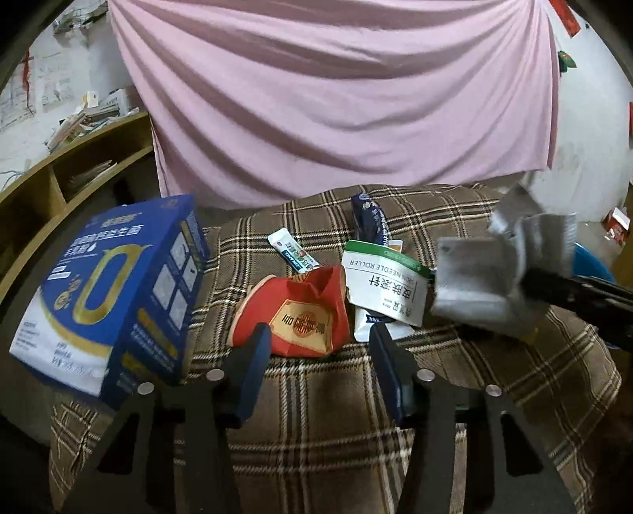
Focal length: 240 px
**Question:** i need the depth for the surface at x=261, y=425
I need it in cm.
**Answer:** ~11.6 cm

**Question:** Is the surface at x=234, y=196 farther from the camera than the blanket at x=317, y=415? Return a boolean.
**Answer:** true

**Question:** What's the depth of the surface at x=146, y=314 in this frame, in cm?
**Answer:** ~11.7 cm

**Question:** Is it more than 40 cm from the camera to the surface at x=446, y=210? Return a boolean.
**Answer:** false

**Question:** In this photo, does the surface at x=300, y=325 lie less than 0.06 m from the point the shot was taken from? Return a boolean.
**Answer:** false

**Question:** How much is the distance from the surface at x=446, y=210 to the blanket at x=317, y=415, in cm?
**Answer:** ~23.6 cm

